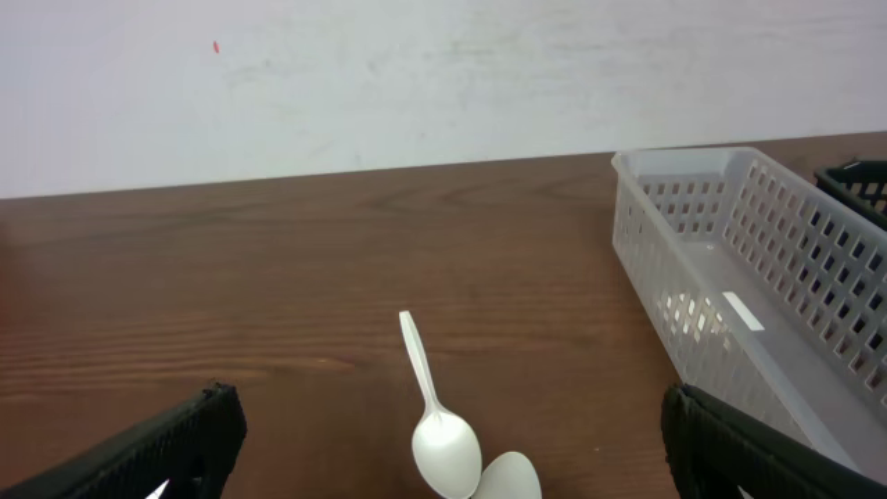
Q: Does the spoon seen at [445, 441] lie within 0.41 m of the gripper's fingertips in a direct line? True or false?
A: true
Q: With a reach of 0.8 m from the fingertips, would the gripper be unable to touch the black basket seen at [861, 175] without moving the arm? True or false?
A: false
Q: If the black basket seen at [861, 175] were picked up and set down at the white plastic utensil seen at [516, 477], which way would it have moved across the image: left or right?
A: left
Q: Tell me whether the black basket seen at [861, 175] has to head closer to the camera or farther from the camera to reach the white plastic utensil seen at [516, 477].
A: closer
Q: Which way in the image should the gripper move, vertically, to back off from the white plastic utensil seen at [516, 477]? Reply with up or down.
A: up
